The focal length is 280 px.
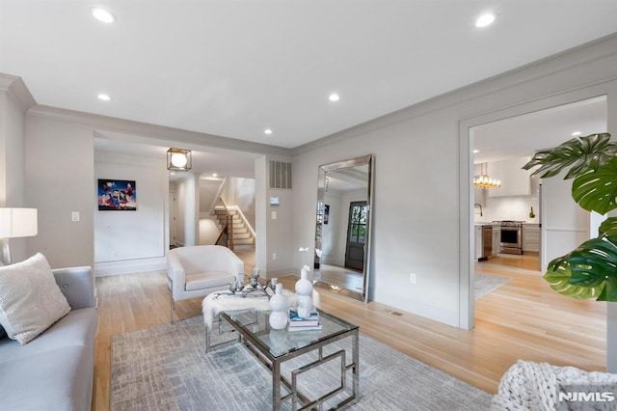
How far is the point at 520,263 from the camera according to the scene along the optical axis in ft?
20.9

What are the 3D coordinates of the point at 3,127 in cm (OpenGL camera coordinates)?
(-283, 72, -256)

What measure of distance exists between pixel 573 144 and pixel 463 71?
1.27 meters

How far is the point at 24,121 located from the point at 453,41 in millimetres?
4494

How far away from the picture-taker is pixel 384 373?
211 cm

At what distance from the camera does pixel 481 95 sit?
278 cm

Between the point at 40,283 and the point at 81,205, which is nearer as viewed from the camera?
the point at 40,283

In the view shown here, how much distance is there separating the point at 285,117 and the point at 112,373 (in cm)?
314

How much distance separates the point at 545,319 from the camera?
3.17m

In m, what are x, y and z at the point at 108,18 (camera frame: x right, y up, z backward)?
(-1.30, 1.21, -1.79)

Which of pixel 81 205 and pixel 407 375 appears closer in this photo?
pixel 407 375

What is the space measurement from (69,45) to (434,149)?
3492mm

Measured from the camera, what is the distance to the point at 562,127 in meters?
4.12

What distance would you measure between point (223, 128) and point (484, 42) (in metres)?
3.29

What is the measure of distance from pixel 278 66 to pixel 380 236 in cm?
249

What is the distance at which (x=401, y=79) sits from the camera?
2.65m

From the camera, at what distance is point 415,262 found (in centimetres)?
337

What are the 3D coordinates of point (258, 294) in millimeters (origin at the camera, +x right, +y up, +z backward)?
(-458, -823, -2543)

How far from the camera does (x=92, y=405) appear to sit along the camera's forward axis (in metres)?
1.79

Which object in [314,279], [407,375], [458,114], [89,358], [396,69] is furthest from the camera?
[314,279]

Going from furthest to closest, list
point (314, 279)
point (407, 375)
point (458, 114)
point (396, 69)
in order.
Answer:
point (314, 279)
point (458, 114)
point (396, 69)
point (407, 375)

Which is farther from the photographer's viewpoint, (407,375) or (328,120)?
(328,120)

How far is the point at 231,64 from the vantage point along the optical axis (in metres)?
2.35
